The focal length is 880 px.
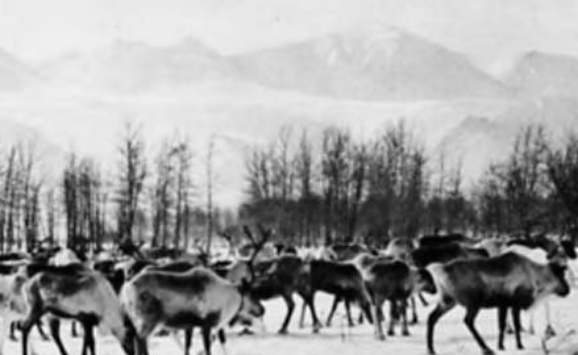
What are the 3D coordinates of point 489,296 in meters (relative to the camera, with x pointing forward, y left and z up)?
(15.45, -3.48, -2.08)

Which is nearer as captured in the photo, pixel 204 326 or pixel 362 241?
pixel 204 326

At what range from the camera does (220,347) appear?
16780mm

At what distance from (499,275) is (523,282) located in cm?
49

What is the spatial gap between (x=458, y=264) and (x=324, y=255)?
17495mm

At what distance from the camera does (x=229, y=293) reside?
14.5 metres

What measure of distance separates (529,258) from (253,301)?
5.65 metres

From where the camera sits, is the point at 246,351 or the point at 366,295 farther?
the point at 366,295

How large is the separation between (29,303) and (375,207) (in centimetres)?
6262

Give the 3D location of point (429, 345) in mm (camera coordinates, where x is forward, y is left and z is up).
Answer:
(15085, -2405, -2874)

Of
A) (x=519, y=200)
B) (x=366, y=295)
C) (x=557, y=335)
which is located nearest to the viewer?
(x=557, y=335)

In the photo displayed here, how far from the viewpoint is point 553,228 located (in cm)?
6753

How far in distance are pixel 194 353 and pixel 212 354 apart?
0.46 m

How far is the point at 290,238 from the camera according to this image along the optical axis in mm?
73387

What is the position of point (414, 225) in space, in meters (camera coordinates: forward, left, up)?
(71.55, -10.08, -3.90)

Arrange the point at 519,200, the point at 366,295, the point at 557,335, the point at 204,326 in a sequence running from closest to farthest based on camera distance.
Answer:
the point at 204,326 < the point at 557,335 < the point at 366,295 < the point at 519,200

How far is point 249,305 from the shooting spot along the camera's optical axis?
18150mm

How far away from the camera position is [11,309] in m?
17.3

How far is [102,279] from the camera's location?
15.4 m

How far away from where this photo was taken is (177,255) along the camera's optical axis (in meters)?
33.0

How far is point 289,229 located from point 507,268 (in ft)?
203

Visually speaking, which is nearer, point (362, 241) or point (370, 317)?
point (370, 317)

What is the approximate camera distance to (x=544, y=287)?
1595 cm
